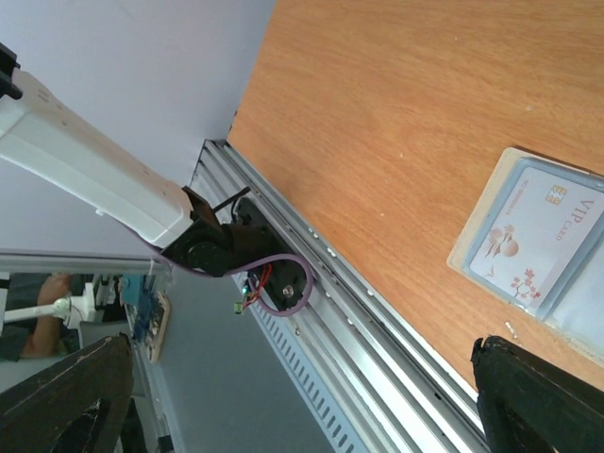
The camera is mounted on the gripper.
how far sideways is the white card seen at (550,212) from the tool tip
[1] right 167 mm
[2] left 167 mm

1

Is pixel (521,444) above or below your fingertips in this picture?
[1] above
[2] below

2

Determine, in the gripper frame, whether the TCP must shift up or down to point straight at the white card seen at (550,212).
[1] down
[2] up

1

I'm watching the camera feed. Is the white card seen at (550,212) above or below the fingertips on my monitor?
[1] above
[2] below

1

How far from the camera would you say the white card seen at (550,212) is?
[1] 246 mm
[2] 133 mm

1

